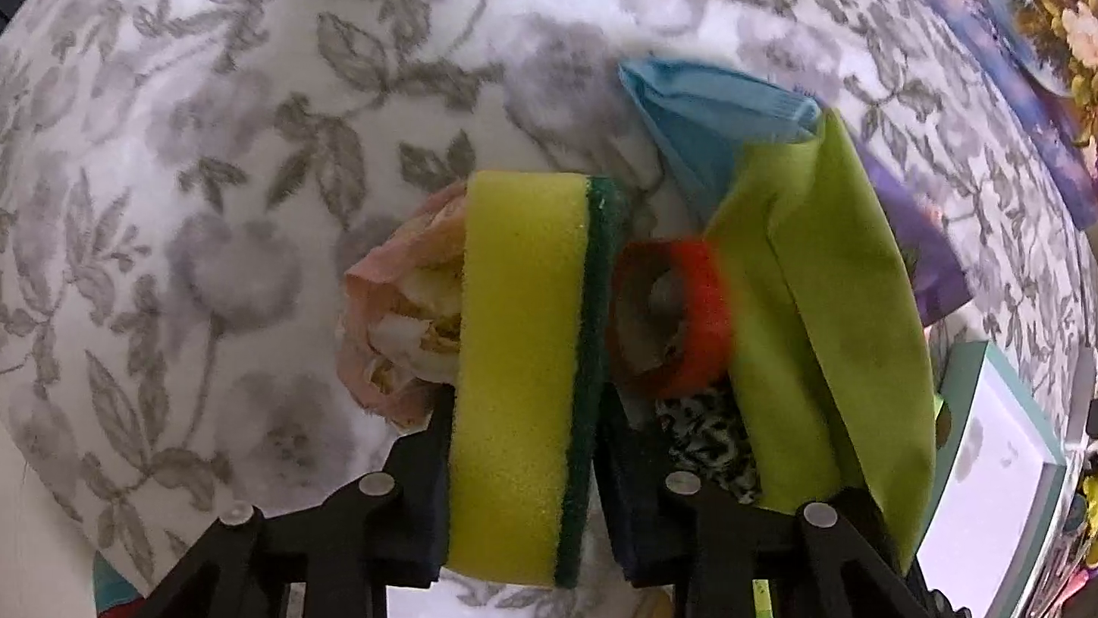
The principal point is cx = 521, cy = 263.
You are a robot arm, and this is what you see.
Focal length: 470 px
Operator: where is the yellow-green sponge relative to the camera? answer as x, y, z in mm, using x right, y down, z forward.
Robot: (3, -8, 88)
